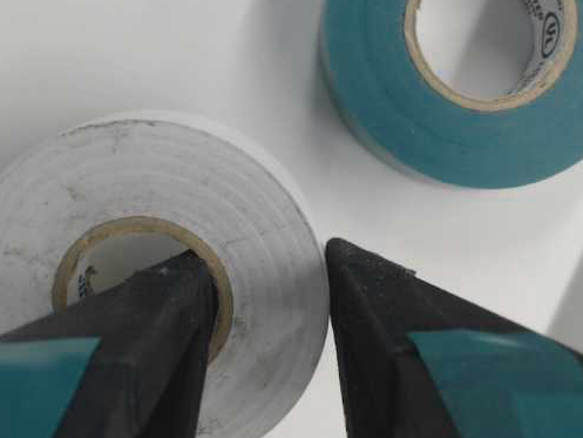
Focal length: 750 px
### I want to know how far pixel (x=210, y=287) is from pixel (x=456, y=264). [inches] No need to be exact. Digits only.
3

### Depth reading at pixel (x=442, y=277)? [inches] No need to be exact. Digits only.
7

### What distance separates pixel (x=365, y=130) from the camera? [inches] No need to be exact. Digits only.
6

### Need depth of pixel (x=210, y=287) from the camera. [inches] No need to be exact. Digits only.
5

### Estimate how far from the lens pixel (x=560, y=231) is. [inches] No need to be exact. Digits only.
7

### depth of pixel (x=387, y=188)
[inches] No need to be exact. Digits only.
7

